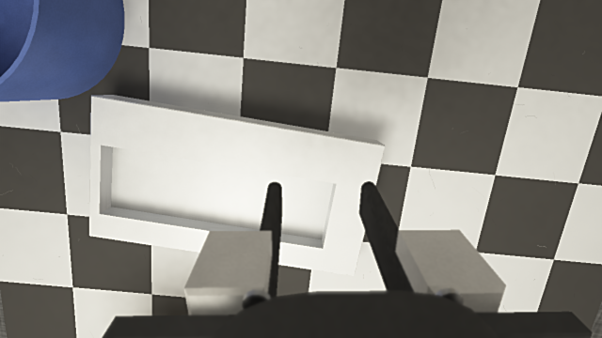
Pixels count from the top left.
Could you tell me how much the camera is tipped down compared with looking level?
76 deg
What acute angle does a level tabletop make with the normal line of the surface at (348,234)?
90 deg
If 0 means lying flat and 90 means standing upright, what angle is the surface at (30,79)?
90 deg
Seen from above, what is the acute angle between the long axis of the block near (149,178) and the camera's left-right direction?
10 deg
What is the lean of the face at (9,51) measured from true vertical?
90 deg
